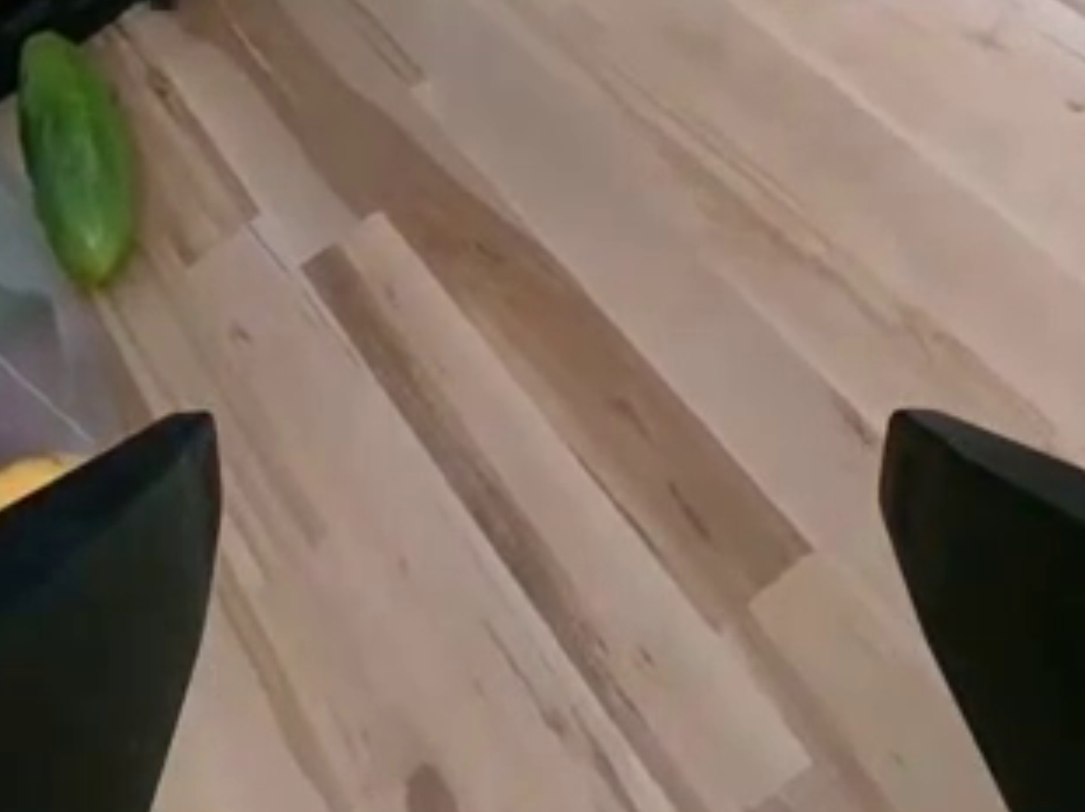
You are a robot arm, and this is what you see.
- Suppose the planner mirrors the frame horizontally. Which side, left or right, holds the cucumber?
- right
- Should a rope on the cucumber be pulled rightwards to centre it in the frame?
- yes
